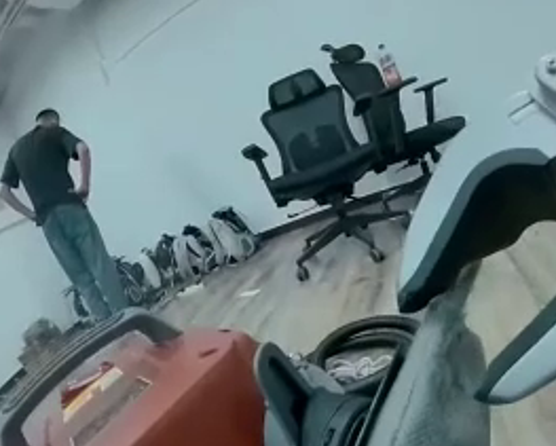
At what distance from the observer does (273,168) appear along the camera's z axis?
290.9cm

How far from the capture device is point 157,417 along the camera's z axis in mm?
131

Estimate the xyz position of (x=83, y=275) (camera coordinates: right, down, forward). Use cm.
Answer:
(-149.9, 33.4, 242.1)

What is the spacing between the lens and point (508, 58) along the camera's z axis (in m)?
1.96

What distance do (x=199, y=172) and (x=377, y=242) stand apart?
6.794 feet

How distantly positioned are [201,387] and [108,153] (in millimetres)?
3952

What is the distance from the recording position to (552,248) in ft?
2.72

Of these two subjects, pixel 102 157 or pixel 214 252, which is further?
pixel 102 157

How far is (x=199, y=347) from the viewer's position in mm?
196

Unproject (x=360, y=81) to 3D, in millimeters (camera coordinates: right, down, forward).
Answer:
(500, -964, 2099)

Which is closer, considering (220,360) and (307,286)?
(220,360)

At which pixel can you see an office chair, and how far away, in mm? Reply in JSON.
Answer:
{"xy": [339, 132], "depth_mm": 1982}

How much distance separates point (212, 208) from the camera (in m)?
3.25

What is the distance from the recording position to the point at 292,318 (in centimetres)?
125.2

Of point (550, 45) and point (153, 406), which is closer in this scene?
point (153, 406)

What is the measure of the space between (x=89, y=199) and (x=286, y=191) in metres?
3.28

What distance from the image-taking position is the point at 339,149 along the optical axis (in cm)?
194.7

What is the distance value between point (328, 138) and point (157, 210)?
86.67 inches

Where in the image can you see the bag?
[423, 406]
